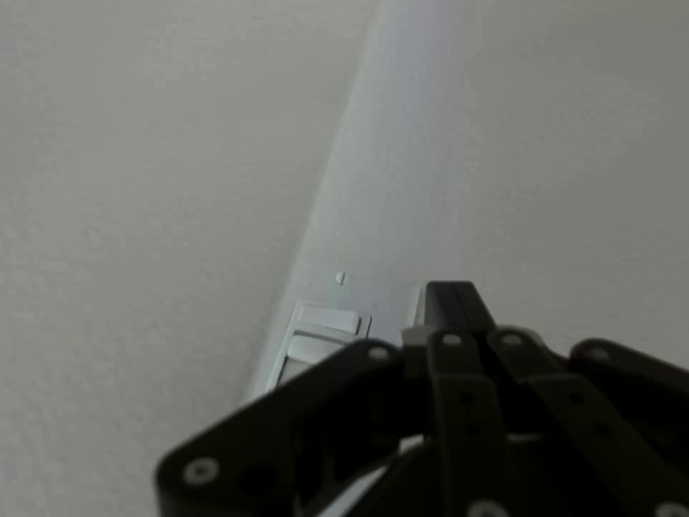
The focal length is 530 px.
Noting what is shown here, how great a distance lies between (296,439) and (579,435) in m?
0.05

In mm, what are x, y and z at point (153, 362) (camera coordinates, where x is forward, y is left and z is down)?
(233, 84, 46)

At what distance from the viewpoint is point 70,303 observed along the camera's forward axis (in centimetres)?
24.2

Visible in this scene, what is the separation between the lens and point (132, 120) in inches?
10.38

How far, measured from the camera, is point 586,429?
0.289ft

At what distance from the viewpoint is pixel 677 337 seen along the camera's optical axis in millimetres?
231

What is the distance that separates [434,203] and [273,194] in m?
0.08

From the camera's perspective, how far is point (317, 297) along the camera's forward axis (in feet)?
0.77

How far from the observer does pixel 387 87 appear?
257 millimetres

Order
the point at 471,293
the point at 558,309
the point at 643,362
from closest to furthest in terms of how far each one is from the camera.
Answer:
the point at 643,362 → the point at 471,293 → the point at 558,309

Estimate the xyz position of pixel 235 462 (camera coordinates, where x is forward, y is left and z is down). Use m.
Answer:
(0.087, 0.018, 0.034)

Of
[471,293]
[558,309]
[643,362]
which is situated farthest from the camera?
[558,309]

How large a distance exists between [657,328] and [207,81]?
0.24 metres

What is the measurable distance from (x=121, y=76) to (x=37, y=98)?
0.04m

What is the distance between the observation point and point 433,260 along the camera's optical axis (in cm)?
24.7

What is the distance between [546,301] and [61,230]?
0.23 meters

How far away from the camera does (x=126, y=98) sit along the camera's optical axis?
0.27m

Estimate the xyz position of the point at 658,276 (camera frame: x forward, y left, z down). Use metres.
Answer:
(0.236, -0.142, 0.008)

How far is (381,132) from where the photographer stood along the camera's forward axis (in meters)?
0.25

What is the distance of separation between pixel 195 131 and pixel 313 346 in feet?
0.40

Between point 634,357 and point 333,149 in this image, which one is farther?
point 333,149

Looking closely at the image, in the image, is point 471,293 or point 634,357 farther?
point 471,293
